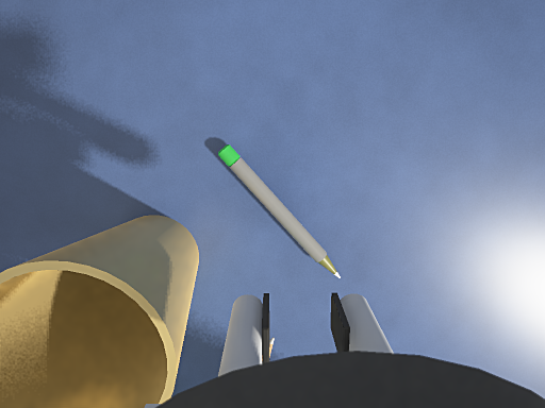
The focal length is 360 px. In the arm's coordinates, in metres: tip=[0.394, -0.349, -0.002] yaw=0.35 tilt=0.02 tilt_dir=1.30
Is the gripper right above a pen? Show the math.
Pen: at (276, 207)
Where the gripper would land: (288, 238)
Error right in the picture ≈ -0.007 m
Error up in the picture ≈ 0.021 m
Picture right, in the arm's axes = (cos(yaw), sin(yaw)) = (cos(0.35), sin(0.35)) = (0.939, 0.343)
Picture up, in the arm's axes = (-sin(yaw), cos(yaw)) = (-0.343, 0.939)
Move = error right × picture right + error up × picture up = -0.007 × (0.939, 0.343) + 0.021 × (-0.343, 0.939) = (-0.014, 0.017) m
New position = tip + move = (0.394, -0.349) + (-0.014, 0.017) = (0.380, -0.332) m
Distance to move = √((-0.014)² + 0.017²) = 0.022 m
Lined up (within 0.02 m)? 0.022 ≥ 0.02, so no
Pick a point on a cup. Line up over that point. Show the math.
Cup: at (95, 322)
Where the gripper would land: (288, 238)
Error right in the picture ≈ -0.098 m
Error up in the picture ≈ -0.028 m
Picture right, in the arm's axes = (cos(yaw), sin(yaw)) = (cos(0.35), sin(0.35)) = (0.939, 0.343)
Picture up, in the arm's axes = (-sin(yaw), cos(yaw)) = (-0.343, 0.939)
Move = error right × picture right + error up × picture up = -0.098 × (0.939, 0.343) + (-0.028) × (-0.343, 0.939) = (-0.082, -0.060) m
New position = tip + move = (0.394, -0.349) + (-0.082, -0.060) = (0.312, -0.409) m
Distance to move = √((-0.082)² + (-0.060)²) = 0.102 m
Lined up already (within 0.02 m)? 0.102 ≥ 0.02, so no
